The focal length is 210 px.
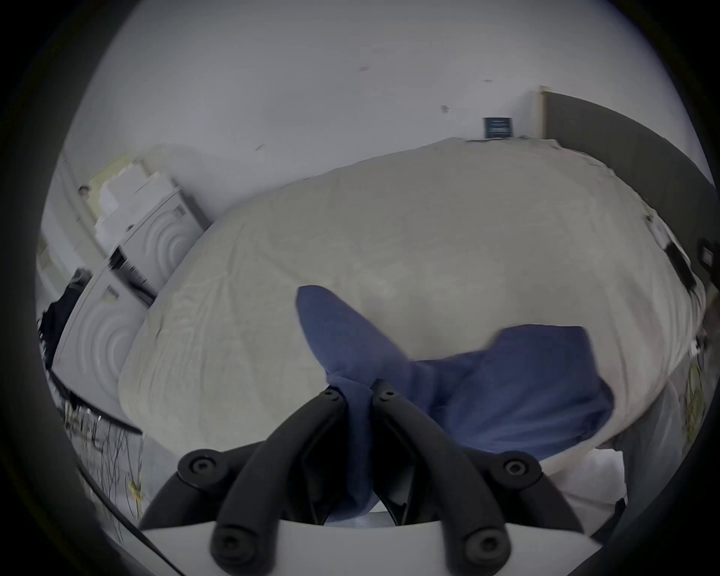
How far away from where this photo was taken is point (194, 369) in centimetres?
35.1

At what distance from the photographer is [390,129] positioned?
2.826ft

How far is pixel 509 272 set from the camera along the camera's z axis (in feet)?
0.975

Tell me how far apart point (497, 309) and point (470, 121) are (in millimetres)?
1096

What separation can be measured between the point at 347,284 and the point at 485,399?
0.284m

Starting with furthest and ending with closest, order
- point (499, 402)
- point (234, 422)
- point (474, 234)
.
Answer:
point (474, 234) → point (234, 422) → point (499, 402)

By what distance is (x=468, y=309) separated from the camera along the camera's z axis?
0.285 m

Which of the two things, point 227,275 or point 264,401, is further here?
point 227,275

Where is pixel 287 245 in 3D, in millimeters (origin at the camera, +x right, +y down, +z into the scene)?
(-192, -115, 532)

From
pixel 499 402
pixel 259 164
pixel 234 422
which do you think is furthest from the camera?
pixel 259 164

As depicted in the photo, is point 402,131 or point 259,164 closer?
point 402,131

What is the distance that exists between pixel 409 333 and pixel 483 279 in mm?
151

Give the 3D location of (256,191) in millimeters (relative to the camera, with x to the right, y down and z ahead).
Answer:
(-630, -588, 1103)

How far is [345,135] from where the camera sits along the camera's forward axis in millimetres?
890

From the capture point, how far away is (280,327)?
0.361 metres

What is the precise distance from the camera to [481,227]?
1.243 feet

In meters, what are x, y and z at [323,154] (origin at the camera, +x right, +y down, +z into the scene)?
(-0.199, -0.706, 0.965)

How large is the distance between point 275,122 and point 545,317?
4.195 ft

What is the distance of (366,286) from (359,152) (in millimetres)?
922

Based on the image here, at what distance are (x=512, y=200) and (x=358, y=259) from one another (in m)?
0.407

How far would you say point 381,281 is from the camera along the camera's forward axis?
14.28 inches

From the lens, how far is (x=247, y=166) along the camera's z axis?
3.214 feet

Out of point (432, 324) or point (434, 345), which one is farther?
point (432, 324)
